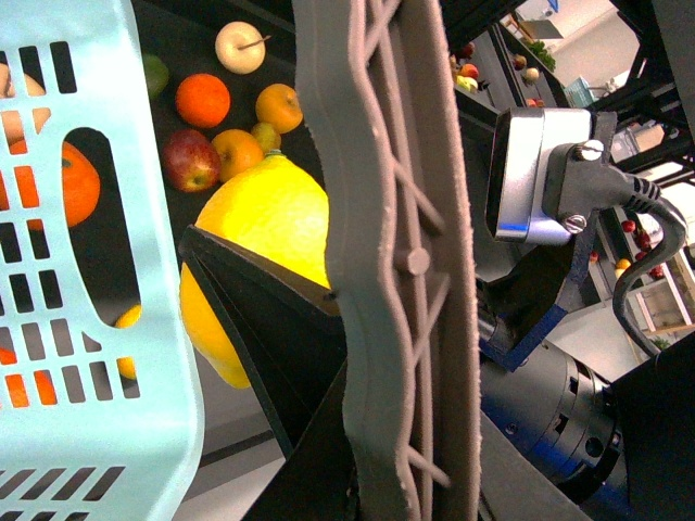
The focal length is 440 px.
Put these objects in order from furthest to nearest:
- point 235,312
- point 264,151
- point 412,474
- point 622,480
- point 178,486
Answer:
1. point 264,151
2. point 178,486
3. point 622,480
4. point 235,312
5. point 412,474

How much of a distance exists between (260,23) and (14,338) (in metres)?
0.694

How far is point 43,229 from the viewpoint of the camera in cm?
23.4

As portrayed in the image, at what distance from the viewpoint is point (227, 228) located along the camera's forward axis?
0.443 feet

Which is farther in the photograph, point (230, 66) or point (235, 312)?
point (230, 66)

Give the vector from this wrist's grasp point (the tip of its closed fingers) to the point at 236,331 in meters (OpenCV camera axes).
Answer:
(-0.035, -0.006, 0.000)

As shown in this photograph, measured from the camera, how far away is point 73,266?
236 mm

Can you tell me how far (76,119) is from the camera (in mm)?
225

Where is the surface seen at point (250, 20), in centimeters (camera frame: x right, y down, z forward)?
(-16.7, -42.4, 74.5)

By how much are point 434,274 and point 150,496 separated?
0.206 m

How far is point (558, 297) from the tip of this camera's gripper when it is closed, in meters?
0.073

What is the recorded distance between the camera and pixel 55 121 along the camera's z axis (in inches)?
8.88

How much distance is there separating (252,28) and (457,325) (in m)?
0.780

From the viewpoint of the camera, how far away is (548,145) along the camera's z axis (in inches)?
5.18

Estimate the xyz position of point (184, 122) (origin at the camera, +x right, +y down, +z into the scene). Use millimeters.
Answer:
(-243, -213, 644)

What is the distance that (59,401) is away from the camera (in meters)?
0.244

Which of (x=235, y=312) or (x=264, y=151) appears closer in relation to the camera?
(x=235, y=312)

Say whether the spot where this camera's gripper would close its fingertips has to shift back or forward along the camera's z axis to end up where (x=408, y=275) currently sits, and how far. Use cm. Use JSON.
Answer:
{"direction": "back", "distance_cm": 4.0}

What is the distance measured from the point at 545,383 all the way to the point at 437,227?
0.127 metres

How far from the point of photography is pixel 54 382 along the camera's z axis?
24.4 cm

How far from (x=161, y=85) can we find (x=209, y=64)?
0.147 metres

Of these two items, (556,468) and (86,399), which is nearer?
(556,468)

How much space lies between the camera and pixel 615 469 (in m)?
0.157

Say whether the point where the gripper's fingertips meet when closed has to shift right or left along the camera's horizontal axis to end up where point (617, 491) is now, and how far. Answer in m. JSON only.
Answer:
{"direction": "right", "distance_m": 0.090}

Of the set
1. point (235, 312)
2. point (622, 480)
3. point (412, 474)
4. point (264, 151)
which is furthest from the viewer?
point (264, 151)

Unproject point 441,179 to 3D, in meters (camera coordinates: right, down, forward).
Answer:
(0.014, -0.012, 0.064)

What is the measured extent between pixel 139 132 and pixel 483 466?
228 mm
